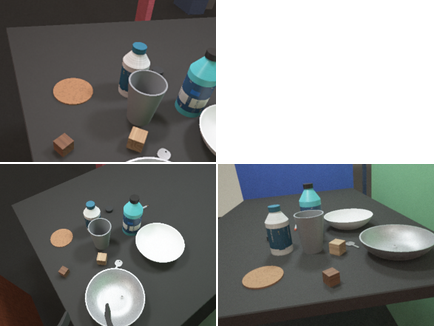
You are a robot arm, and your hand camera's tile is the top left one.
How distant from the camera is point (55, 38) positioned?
27.15 inches

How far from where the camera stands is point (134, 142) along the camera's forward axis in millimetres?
404

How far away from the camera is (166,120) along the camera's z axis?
483 mm

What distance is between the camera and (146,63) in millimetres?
478

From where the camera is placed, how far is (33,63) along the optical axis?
0.590 metres

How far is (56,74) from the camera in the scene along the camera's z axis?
56.8 cm

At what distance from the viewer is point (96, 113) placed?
1.581ft

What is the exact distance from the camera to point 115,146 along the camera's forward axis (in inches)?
16.61

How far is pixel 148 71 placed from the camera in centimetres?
44.8
